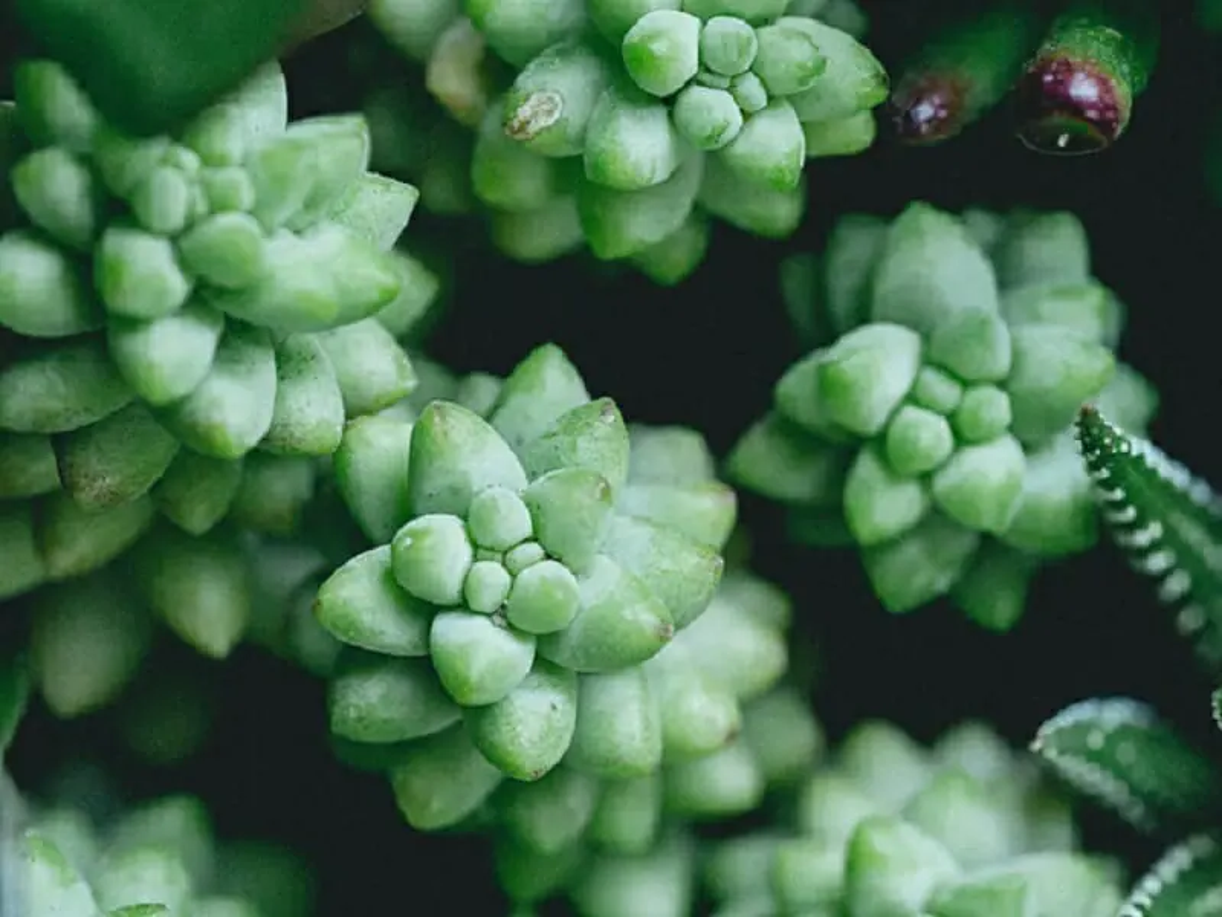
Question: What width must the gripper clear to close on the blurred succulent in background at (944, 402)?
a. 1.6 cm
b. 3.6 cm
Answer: b. 3.6 cm

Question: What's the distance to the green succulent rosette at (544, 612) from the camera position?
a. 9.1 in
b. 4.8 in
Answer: a. 9.1 in

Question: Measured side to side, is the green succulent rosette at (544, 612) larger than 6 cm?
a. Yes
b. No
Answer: b. No

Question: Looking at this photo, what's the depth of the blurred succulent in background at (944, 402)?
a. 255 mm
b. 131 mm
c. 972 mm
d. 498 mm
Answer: a. 255 mm

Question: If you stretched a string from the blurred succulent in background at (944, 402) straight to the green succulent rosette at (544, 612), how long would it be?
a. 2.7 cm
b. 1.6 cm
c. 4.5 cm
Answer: c. 4.5 cm

